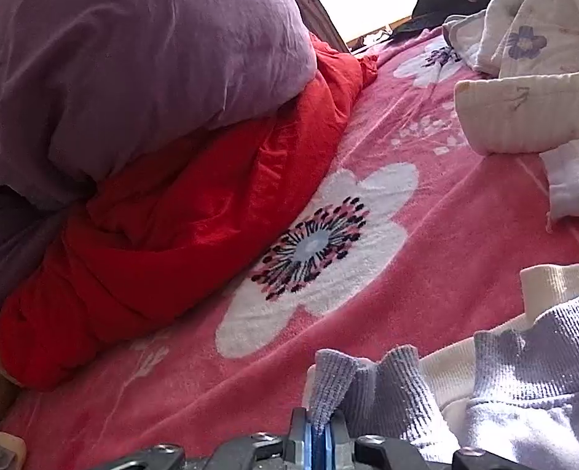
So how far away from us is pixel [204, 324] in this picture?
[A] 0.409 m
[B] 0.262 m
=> A
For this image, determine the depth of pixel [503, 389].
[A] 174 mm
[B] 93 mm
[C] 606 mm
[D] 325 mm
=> A
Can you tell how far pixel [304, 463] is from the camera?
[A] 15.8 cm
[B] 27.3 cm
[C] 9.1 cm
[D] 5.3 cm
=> C
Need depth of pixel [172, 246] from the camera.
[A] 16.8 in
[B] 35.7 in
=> A
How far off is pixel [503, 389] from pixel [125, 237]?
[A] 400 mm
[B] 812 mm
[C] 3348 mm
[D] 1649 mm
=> A
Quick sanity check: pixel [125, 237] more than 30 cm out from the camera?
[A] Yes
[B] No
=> A
